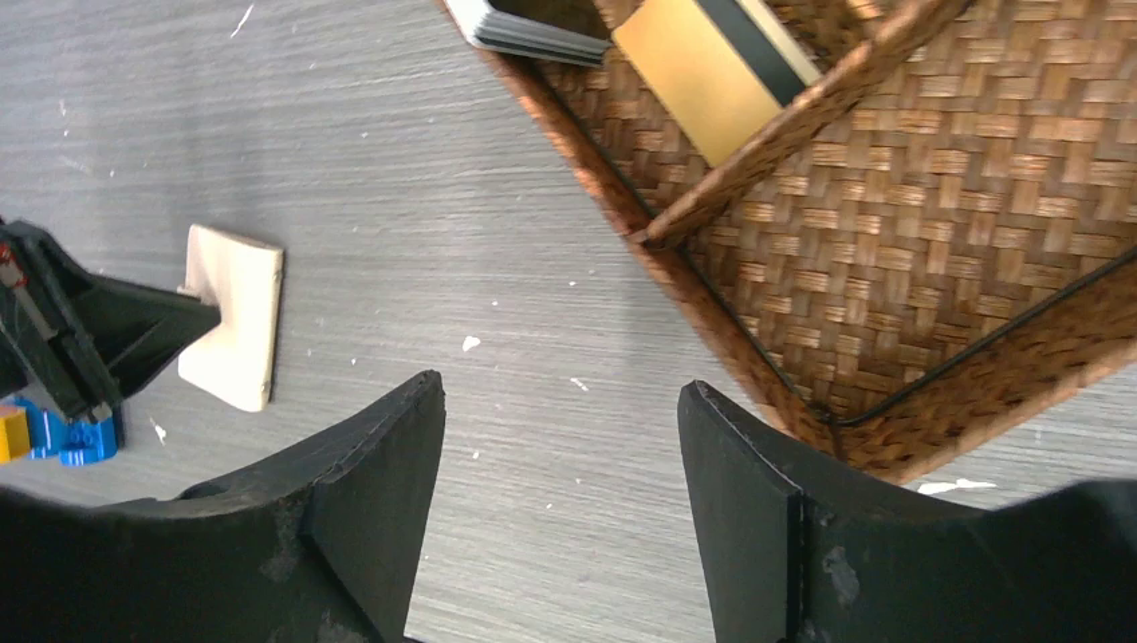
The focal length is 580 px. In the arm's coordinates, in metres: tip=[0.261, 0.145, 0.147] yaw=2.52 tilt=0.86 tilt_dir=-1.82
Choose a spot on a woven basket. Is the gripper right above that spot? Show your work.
Woven basket: at (889, 261)
Going straight down, the gripper lands at: (677, 334)
Error right in the picture ≈ 0.087 m
Error up in the picture ≈ 0.034 m
Picture right, in the arm's axes = (cos(yaw), sin(yaw)) = (cos(2.52), sin(2.52)) = (-0.813, 0.582)
Picture up, in the arm's axes = (-sin(yaw), cos(yaw)) = (-0.582, -0.813)
Move = error right × picture right + error up × picture up = 0.087 × (-0.813, 0.582) + 0.034 × (-0.582, -0.813) = (-0.091, 0.023) m
New position = tip + move = (0.261, 0.145) + (-0.091, 0.023) = (0.170, 0.168) m
Distance to move = √((-0.091)² + 0.023²) = 0.094 m
Lined up (within 0.02 m)? 0.094 ≥ 0.02, so no
